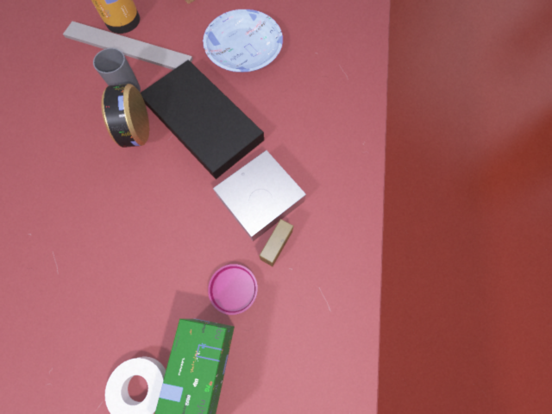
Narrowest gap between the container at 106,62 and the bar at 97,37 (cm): 4.1 cm
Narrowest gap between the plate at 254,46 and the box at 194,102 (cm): 2.9 cm
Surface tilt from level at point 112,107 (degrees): 18°
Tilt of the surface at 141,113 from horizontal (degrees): 90°
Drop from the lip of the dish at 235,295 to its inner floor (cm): 0.9 cm
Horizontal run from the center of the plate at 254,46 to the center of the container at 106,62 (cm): 20.5 cm
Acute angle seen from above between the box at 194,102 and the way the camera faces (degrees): 43°
